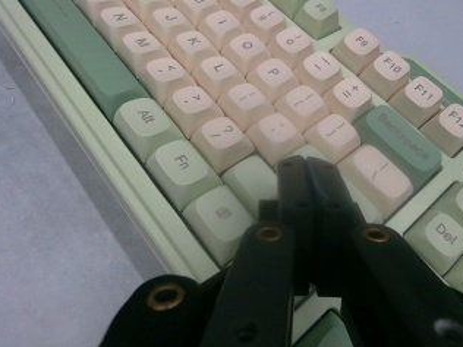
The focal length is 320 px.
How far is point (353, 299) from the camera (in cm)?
7.0
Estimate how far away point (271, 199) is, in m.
0.092
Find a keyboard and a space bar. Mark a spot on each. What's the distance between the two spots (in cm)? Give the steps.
Keyboard: pixel (201, 88), depth: about 13.3 cm
Space bar: pixel (113, 87), depth: about 11.9 cm
Offset in the image plane: about 3.0 cm
Depth offset = 13.3 - 11.9 = 1.4 cm
Straight-line distance = sqrt(offset in the image plane^2 + depth offset^2) = sqrt(3.0^2 + 1.4^2) = 3.3 cm
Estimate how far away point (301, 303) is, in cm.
8.7
